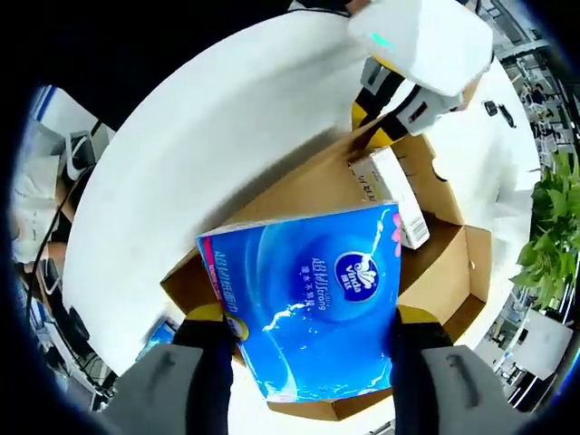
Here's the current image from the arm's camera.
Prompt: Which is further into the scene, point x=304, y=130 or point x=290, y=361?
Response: Point x=304, y=130

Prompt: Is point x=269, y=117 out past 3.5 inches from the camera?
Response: Yes

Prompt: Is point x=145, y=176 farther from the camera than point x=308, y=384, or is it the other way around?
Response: Point x=145, y=176

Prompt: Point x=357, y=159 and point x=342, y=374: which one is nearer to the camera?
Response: Point x=342, y=374

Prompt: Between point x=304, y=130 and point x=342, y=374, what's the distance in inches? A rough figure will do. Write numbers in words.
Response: Ten inches

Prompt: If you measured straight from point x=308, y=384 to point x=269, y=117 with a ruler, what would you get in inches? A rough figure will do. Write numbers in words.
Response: Ten inches

